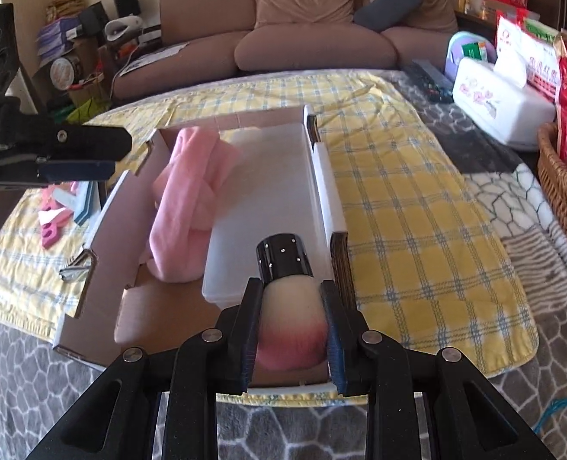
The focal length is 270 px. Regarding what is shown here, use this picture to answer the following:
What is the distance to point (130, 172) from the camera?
0.214 m

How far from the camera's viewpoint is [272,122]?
26.3 cm

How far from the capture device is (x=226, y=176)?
22.0cm

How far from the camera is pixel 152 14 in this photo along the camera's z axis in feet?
3.731

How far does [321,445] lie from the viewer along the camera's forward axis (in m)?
0.120

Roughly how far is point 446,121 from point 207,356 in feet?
1.403

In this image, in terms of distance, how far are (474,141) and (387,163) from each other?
0.530 ft

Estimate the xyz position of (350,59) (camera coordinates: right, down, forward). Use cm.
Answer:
(24.5, -62.7, 81.6)

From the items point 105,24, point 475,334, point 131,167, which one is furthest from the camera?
point 105,24

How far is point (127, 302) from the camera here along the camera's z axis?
0.191 m

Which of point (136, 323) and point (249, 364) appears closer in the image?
point (249, 364)

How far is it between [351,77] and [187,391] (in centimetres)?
54.2

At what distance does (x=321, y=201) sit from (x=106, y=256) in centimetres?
16.6

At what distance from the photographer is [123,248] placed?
195 millimetres

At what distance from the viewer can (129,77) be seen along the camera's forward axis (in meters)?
0.861

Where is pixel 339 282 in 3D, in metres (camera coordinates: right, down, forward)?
(0.030, 0.028, 0.138)

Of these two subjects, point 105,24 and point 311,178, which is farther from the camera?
point 105,24

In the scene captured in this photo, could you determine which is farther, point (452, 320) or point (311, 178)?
point (311, 178)

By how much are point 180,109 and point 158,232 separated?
13.40 inches

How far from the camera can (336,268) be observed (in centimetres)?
14.3

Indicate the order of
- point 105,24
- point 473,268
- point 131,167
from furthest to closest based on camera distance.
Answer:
point 105,24 > point 131,167 > point 473,268

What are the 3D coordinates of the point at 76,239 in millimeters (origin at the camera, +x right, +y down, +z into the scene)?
(-250, 14, 250)

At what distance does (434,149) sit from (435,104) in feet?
0.549
